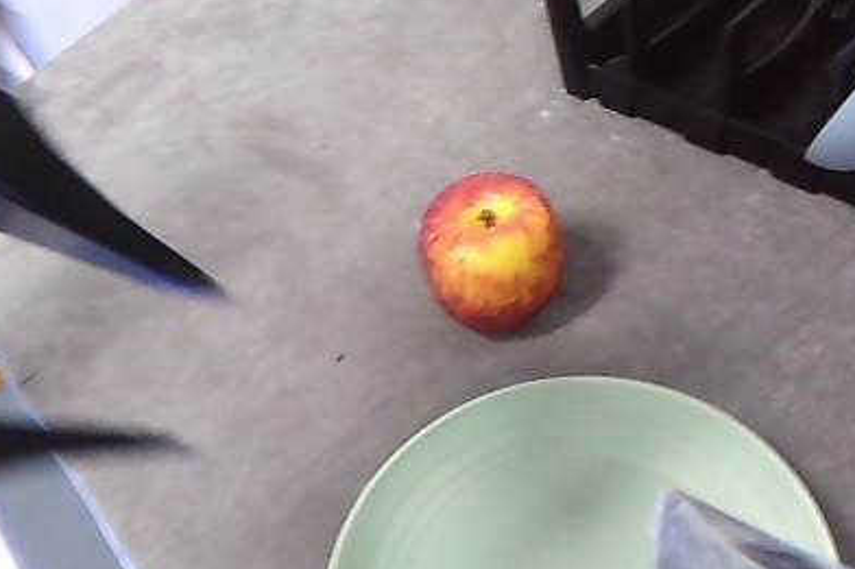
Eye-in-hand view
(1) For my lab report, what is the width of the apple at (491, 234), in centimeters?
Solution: 7 centimeters
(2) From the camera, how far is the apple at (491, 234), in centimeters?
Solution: 46 centimeters
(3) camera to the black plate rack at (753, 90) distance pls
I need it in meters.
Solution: 0.51 meters
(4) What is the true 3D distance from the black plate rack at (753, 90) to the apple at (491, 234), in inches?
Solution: 7 inches
